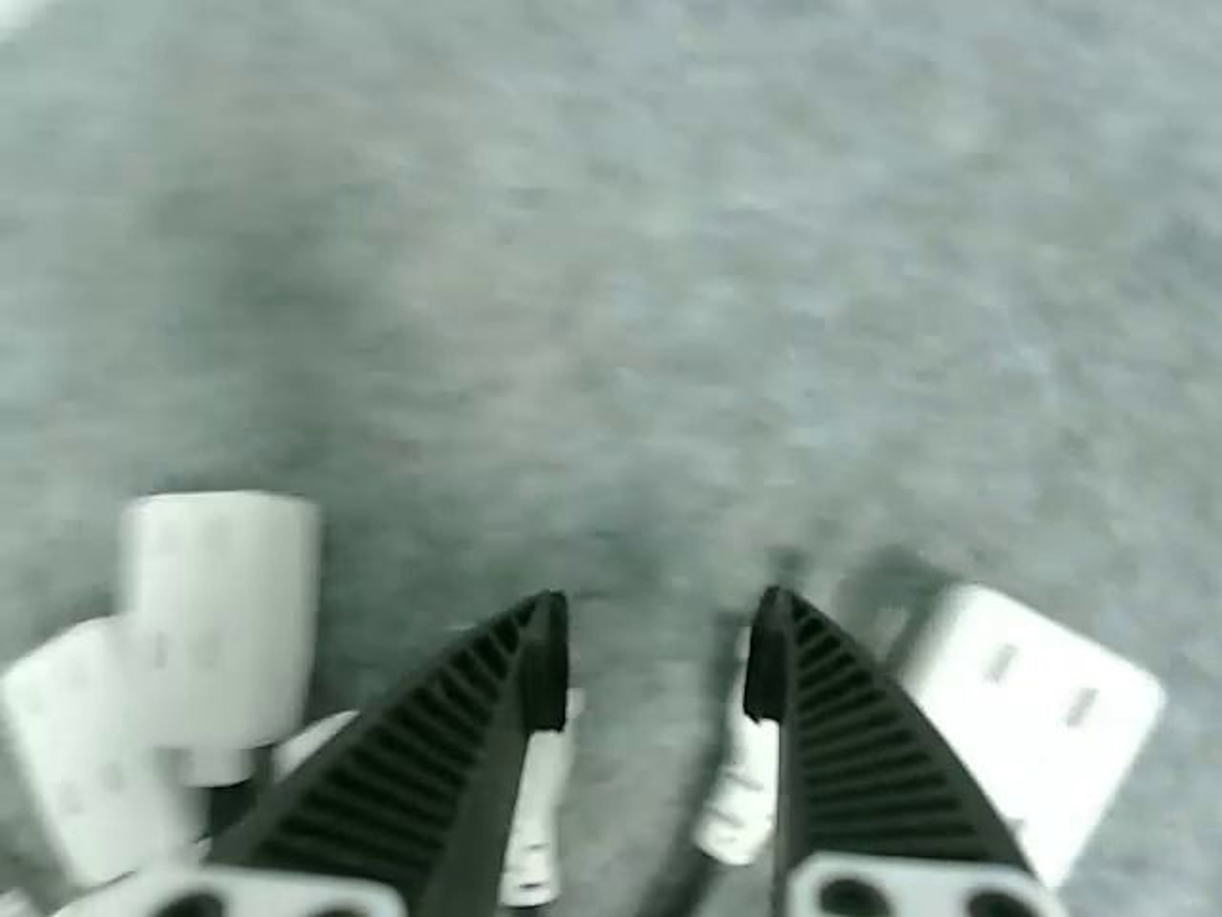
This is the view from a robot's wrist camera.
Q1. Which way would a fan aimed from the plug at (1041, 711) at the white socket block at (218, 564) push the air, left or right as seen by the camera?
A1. left

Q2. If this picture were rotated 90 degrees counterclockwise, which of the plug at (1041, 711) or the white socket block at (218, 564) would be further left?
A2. the white socket block

